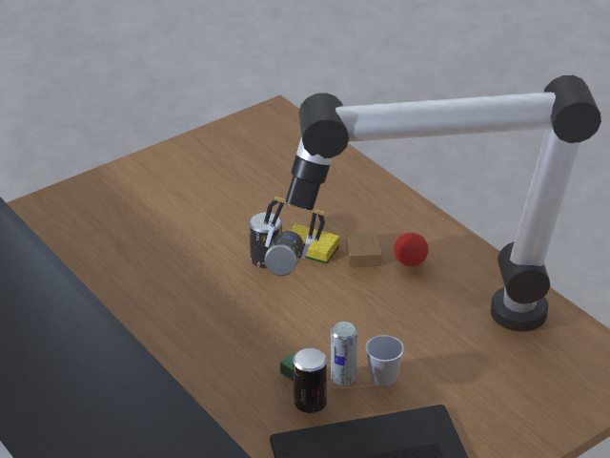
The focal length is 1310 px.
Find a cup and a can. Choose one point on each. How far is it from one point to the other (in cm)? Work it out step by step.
Cup: pixel (384, 359), depth ≈ 268.9 cm
Can: pixel (310, 381), depth ≈ 254.2 cm
Gap across the image ≈ 15.6 cm
Depth gap = 268.9 − 254.2 = 14.7 cm
Straight-line distance = √(gap across the image² + depth gap²) = √(15.6² + 14.7²) = 21.4 cm
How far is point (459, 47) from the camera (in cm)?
505.7
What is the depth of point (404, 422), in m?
2.56
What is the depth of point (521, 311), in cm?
278.3
